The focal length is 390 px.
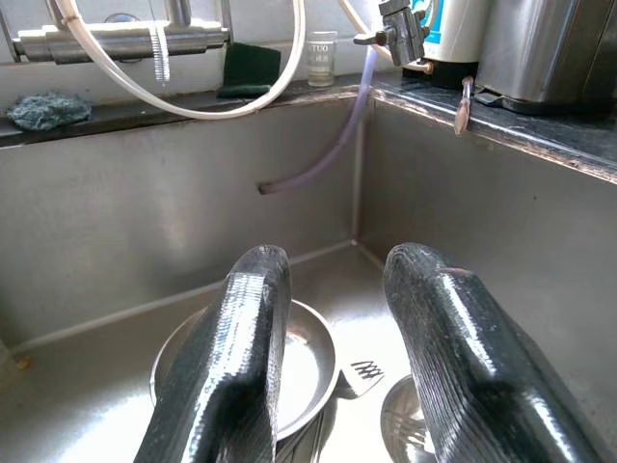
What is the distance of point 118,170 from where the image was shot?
1.269 ft

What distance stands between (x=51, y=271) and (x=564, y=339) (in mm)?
494

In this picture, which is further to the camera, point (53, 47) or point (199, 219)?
point (199, 219)

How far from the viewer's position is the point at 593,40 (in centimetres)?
33.2

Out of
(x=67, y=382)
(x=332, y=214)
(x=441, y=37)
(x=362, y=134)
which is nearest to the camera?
(x=67, y=382)

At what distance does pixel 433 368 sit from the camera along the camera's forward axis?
7.0 cm

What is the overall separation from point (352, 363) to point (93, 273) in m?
0.301

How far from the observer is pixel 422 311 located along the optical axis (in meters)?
0.075

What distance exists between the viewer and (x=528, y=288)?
1.115 ft

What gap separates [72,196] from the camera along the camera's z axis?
37.8 centimetres

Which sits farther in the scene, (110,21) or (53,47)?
(110,21)

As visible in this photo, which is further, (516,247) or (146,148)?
(146,148)

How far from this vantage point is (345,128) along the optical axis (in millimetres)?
490

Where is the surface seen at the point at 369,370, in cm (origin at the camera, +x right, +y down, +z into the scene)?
(6.0, 14.5, 40.6)

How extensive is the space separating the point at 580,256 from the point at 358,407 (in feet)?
0.766

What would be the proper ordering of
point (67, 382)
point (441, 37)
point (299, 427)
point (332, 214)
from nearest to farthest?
point (299, 427)
point (67, 382)
point (441, 37)
point (332, 214)

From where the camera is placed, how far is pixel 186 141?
15.94 inches

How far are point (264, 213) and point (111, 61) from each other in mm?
233

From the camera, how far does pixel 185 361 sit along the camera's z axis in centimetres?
6.1

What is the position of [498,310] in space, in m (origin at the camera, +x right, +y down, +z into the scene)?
(0.032, 0.013, 0.066)

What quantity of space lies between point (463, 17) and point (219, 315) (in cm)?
45.6

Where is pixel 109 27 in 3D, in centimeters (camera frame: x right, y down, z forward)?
(-18.0, -18.1, 33.9)

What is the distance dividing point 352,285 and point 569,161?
292mm
